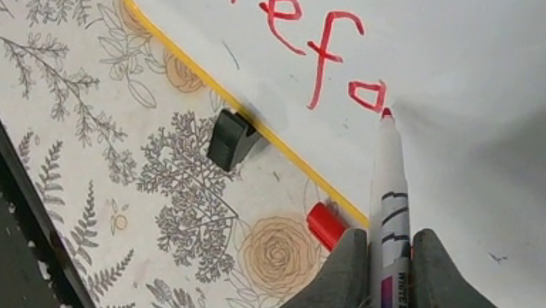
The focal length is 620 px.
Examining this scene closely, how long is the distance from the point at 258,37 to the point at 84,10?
0.497 feet

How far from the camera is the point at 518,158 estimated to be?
16.4 cm

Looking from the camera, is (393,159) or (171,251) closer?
(393,159)

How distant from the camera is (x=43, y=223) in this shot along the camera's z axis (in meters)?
0.363

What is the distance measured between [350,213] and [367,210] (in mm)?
14

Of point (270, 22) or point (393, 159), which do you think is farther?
point (270, 22)

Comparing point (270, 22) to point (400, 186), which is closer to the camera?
point (400, 186)

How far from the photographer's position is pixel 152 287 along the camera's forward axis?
1.097 feet

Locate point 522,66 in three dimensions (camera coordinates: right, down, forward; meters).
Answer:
(0.061, -0.022, 0.144)

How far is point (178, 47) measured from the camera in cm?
29.1

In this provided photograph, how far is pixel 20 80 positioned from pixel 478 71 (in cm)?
28.4

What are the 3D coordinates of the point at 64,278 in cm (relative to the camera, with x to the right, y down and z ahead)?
(-11.0, 6.8, 35.7)

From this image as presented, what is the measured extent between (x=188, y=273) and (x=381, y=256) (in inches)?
8.14

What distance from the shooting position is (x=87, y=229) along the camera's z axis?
0.351 m

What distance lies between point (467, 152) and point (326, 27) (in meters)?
0.060

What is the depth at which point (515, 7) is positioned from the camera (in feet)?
0.444

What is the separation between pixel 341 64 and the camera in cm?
20.3

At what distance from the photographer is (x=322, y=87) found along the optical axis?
8.68 inches

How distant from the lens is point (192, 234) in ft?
1.063

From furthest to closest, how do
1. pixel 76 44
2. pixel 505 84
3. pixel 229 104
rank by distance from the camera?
pixel 76 44, pixel 229 104, pixel 505 84

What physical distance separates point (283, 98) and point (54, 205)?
0.564ft

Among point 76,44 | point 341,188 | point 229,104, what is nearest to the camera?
point 341,188

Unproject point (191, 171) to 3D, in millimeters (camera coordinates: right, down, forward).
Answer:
(-39, 9, 324)
